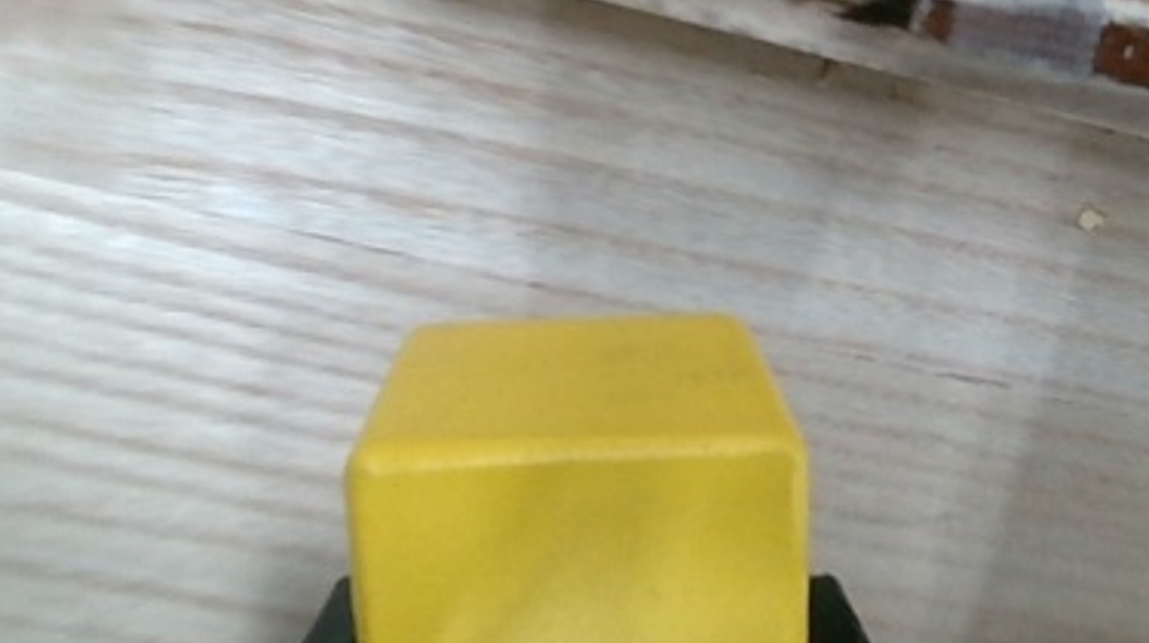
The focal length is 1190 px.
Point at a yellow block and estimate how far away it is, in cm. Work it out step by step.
Position in the image: (574, 623)
Edge pixels: (354, 597), (807, 574)
Size in the image = √((807 - 354)² + (597 - 574)²) = 454 px
True size ≈ 4.7 cm
Distance = focal length · true size / size in the image = 1190 · 4.7 / 454 = 12.3 cm
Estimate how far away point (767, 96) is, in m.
0.22
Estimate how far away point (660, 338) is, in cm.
15.5
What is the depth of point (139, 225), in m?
0.21
